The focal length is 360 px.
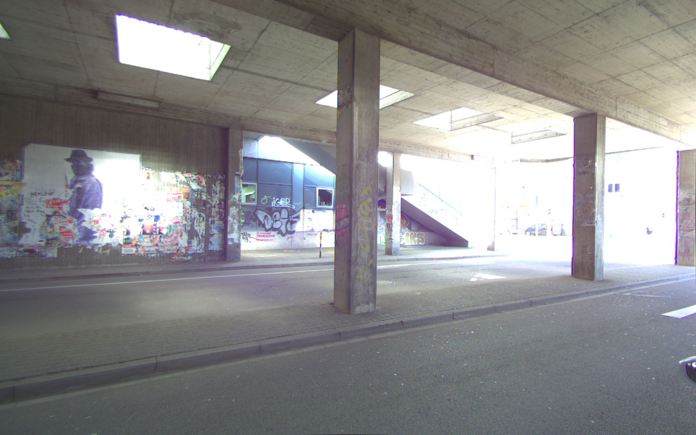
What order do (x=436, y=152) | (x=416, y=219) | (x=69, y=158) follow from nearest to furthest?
(x=69, y=158) → (x=436, y=152) → (x=416, y=219)

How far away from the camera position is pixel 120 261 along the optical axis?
10767 millimetres

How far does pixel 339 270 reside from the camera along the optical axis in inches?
211

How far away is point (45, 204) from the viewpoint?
9.85 meters

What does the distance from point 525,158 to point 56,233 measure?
798 inches

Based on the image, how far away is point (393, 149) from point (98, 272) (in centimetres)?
1164

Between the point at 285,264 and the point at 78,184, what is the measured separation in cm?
635

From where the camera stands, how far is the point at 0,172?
937 cm

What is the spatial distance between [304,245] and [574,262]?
11.7m

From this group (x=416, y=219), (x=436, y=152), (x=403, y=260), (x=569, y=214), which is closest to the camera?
(x=569, y=214)

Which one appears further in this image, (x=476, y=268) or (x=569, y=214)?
(x=476, y=268)

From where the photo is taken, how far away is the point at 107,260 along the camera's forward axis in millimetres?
10578

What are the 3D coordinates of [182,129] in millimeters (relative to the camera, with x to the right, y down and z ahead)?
(-5495, -2852, 11666)

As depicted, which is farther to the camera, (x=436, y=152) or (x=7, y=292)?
(x=436, y=152)

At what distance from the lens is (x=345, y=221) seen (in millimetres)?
5307

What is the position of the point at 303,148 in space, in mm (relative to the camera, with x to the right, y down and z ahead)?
(-2068, -3013, 15671)

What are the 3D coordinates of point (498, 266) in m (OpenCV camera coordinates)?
(4.76, 1.46, 11.52)

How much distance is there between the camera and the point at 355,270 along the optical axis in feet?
17.2

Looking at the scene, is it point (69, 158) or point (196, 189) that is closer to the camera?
point (69, 158)

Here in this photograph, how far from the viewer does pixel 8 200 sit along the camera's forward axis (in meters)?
9.46

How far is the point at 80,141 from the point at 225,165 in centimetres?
401

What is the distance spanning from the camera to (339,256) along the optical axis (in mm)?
5386

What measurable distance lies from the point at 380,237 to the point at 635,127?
484 inches
